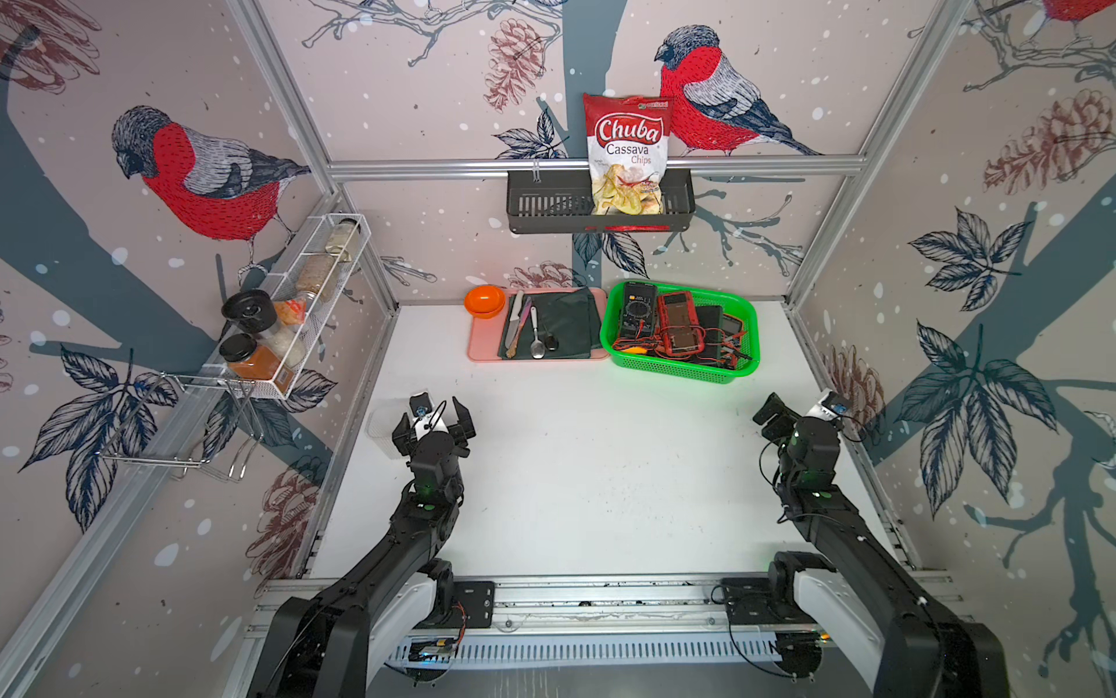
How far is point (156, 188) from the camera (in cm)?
59.2
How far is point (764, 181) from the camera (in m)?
1.019
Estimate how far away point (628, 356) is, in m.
0.992
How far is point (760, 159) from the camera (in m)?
0.964
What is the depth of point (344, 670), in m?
0.402
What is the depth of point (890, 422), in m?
0.911
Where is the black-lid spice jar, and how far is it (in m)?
(253, 311), 0.627 m
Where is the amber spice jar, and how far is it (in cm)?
(245, 359), 60.4 cm
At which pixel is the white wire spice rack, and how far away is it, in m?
(267, 349), 0.635 m
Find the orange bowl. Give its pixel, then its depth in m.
(482, 302), 1.179 m
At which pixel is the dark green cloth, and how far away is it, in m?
(570, 316), 1.183 m
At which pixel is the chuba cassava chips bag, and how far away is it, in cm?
(626, 138), 82.8 cm
